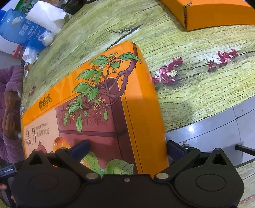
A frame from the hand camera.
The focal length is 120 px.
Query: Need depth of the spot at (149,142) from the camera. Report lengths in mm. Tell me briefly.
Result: The z-distance from the camera to the spot at (149,142) is 103 mm.
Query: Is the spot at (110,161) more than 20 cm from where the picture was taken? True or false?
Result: False
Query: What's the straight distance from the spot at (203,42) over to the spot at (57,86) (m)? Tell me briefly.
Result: The Euclidean distance from the spot at (203,42) to the spot at (57,86) measures 0.234 m.
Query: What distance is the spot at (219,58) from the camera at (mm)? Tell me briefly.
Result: The estimated depth of the spot at (219,58) from the camera is 116 mm.
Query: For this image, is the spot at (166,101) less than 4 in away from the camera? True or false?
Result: False
